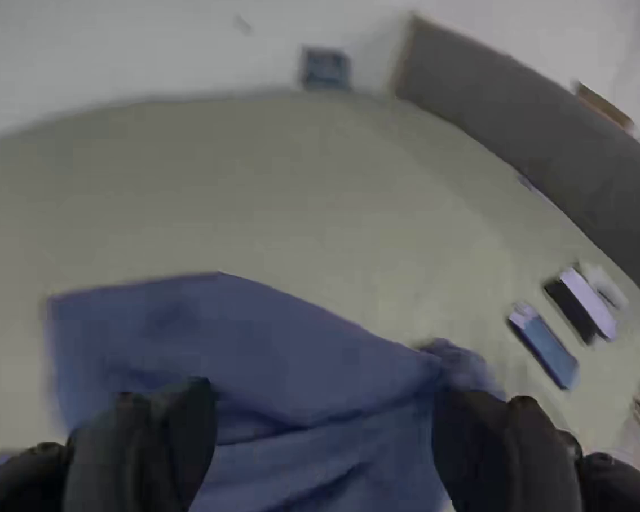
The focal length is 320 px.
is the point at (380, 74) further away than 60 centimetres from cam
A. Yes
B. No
A
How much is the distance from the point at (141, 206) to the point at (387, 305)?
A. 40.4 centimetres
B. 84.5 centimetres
A
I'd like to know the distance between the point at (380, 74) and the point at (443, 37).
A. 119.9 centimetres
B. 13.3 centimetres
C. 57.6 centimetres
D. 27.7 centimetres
D
